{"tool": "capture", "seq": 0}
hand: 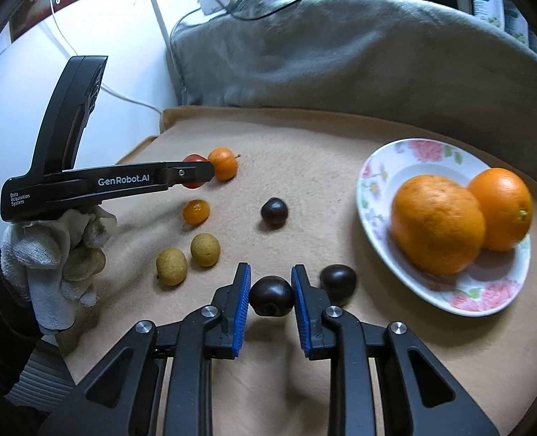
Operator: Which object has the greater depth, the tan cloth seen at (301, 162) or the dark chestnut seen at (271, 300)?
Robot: the tan cloth
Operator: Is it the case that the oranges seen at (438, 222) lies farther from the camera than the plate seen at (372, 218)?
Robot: no
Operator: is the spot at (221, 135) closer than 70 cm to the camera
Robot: yes
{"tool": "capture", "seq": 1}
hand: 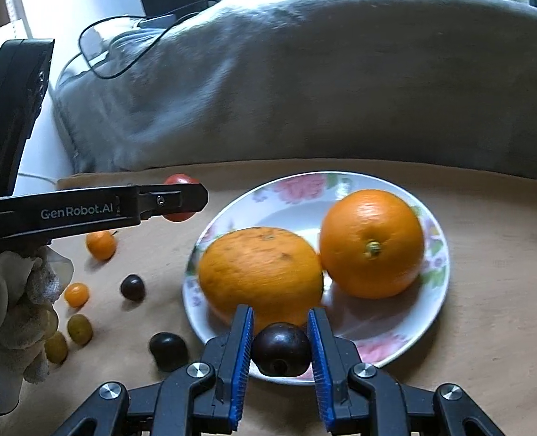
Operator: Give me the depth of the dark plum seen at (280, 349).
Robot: 9.7 cm
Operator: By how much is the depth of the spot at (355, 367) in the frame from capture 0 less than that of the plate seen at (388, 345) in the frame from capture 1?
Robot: 8.0 cm
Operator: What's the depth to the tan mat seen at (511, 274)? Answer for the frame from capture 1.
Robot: 15.4 cm
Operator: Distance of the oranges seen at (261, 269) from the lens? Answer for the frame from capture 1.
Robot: 14.2 cm
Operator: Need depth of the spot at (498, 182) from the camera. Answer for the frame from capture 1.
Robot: 21.0 cm
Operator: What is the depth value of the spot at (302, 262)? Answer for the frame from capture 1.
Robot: 14.8 cm
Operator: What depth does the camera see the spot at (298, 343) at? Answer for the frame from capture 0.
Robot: 11.8 cm
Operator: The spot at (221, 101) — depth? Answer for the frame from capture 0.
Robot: 35.1 cm
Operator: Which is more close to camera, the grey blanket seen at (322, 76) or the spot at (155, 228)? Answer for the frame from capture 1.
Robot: the grey blanket seen at (322, 76)
